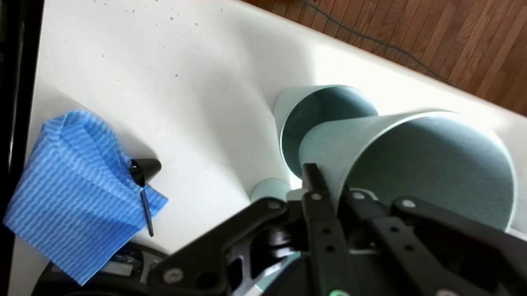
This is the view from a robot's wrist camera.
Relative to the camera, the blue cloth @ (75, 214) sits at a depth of 14 inches.
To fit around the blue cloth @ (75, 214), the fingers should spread 6 inches.
